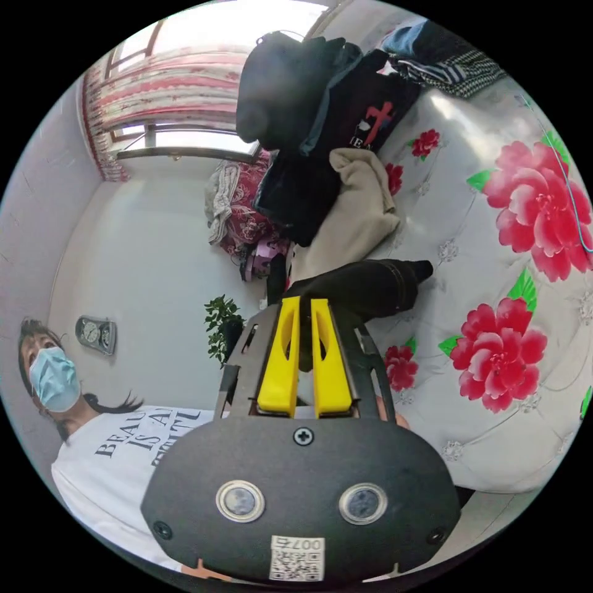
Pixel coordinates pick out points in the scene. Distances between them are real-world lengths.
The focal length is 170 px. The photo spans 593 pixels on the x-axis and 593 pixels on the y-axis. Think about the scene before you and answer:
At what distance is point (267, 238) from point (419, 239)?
0.970 metres

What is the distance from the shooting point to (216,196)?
967mm

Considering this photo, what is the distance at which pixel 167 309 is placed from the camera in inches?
43.73

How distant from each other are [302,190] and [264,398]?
0.564 m

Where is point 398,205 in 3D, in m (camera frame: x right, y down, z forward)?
(0.196, -0.195, 0.279)

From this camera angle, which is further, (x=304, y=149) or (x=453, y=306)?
(x=304, y=149)

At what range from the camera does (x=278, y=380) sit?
0.221 feet

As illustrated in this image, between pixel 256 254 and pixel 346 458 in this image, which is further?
pixel 256 254

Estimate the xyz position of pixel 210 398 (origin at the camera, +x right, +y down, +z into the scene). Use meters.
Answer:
(-0.666, 0.711, 1.118)

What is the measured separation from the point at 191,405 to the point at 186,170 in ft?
7.182

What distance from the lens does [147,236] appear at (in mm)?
1101

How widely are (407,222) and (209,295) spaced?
1.319m

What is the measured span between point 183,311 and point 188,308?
4.6 centimetres

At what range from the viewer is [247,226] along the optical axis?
0.994m

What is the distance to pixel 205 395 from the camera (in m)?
1.107

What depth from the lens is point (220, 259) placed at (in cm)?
129.9

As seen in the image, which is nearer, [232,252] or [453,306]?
[453,306]

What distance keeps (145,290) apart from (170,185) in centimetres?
107.9

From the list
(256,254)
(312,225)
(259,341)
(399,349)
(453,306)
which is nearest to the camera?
(259,341)

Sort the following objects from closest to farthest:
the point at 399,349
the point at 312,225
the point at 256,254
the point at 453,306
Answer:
the point at 453,306, the point at 399,349, the point at 312,225, the point at 256,254

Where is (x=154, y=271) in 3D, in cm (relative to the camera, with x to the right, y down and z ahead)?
(-115.8, -26.3, 110.2)

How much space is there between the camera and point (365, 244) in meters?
0.330

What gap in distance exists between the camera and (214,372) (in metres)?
1.159
